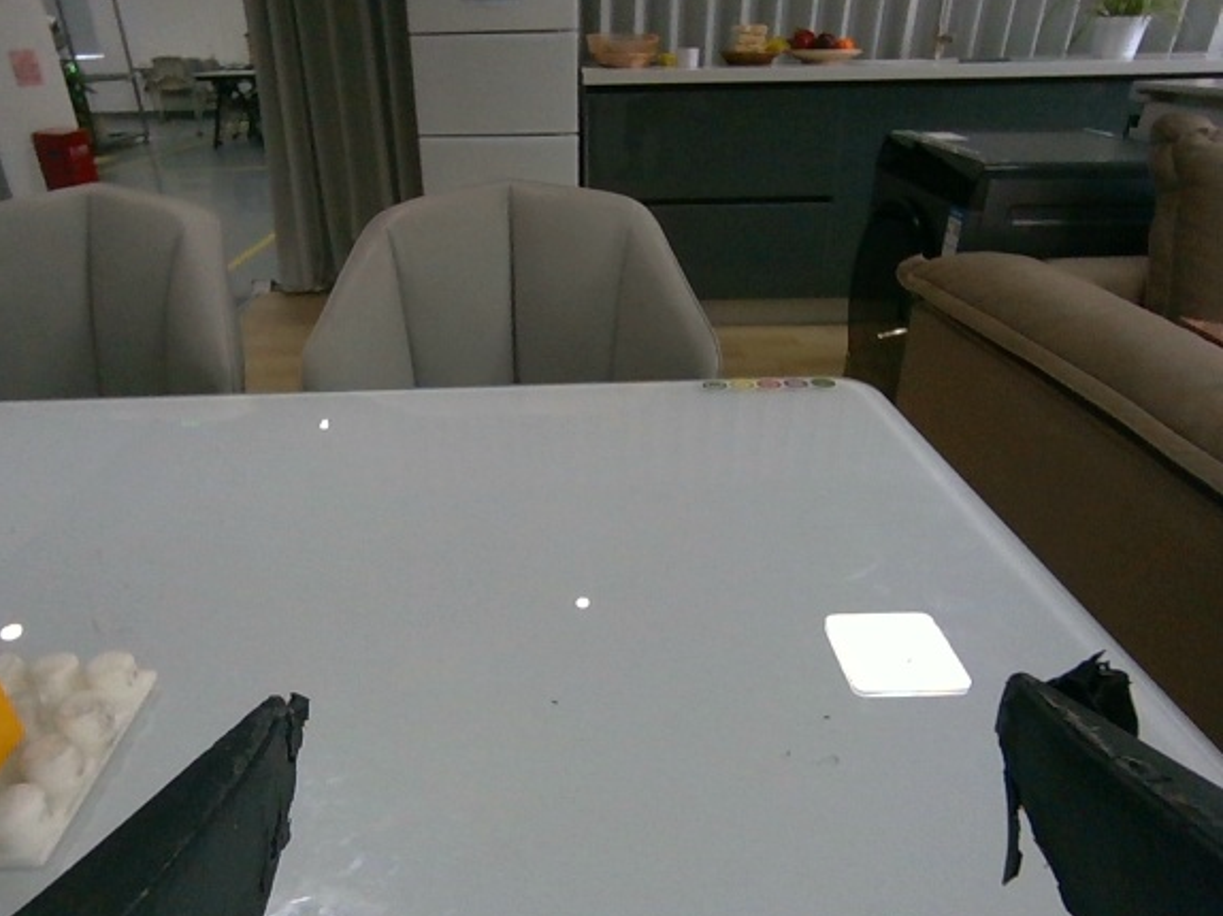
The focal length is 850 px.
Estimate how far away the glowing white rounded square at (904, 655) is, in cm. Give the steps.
Actual size ≈ 7.2 cm
Opposite edges: (836, 655), (955, 655)
Size in pixels = 955 − 836 = 119 px
Distance = focal length × actual size / size in pixels = 850 × 7.2 / 119 = 51.4 cm
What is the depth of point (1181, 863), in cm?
7.3
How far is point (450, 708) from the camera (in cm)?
48.3
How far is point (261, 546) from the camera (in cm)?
64.4
